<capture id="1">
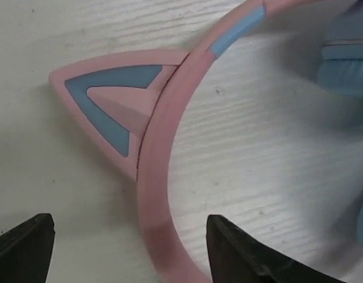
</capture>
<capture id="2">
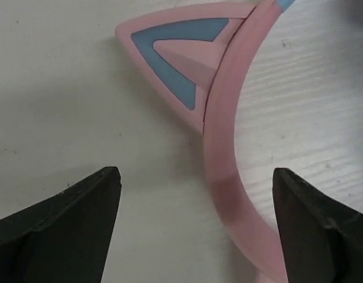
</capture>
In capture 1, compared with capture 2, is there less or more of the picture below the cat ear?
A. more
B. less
B
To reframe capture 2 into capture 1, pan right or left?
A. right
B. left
A
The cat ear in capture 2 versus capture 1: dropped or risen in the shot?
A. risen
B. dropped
A
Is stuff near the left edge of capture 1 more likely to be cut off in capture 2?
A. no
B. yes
A
